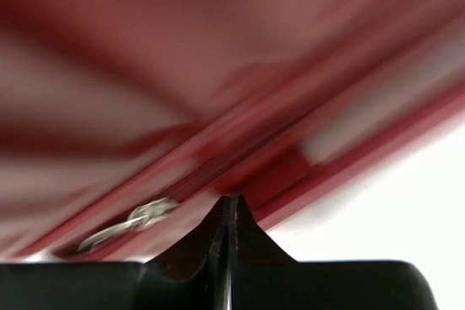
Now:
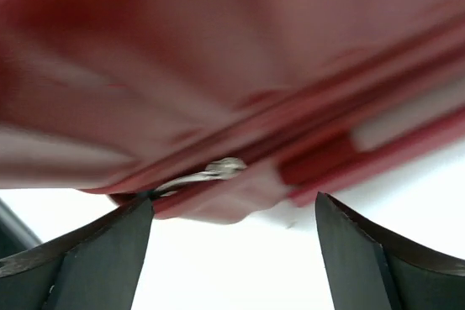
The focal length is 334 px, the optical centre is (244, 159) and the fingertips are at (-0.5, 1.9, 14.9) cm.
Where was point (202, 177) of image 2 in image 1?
[127, 225]
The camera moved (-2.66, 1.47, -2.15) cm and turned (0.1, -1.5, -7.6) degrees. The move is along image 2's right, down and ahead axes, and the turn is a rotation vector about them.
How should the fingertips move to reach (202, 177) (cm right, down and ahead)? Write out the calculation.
Same point in image 1: (127, 225)
Lens distortion: small
With the camera's turn undone = (127, 225) rotated by (-0.1, 1.5, 7.6) degrees = (129, 210)
Parallax in x = 129 - 202 = -73 px
Pixels from centre = 129 - 244 = -115 px
Depth = (focal length * move right - pixels from centre * move ahead) / parallax = (334 * (-2.66) - (-115) * (-2.15)) / (-73) = (-888.44 - 247.25) / (-73) = -1135.69 / (-73) = 15.6 cm
Right of the camera = (x - centre x) * depth / focal length = (202 - 244) * 15.6 / 334 = -2.0 cm
Down from the camera = (y - centre y) * depth / focal length = (177 - 159) * 15.6 / 334 = 0.8 cm
From the fingertips = (right, down, depth) - fingertips = (-2.0, 0.8, 15.6) - (-0.5, 1.9, 14.9) = (-1.5, -1.1, 0.7) cm
Between the fingers? maybe
